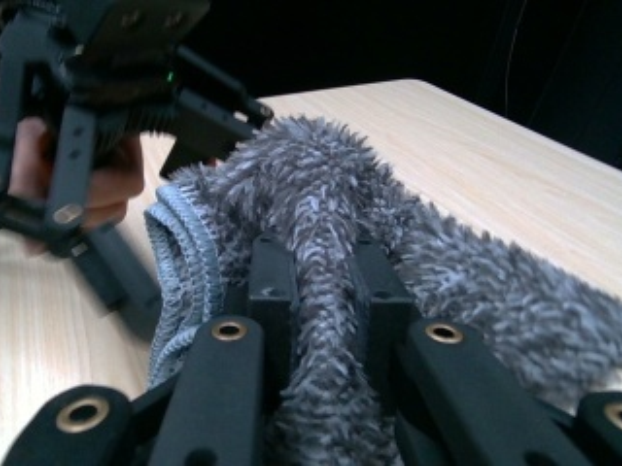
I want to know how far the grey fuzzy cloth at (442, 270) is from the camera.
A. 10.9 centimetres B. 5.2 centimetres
A

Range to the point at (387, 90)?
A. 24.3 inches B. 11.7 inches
A

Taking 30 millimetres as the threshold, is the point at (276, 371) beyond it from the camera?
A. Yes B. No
A

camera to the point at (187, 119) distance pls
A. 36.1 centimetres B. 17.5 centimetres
B

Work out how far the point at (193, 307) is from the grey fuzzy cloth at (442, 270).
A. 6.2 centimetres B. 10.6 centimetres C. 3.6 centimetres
A

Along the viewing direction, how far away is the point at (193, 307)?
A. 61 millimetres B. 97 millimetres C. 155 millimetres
B

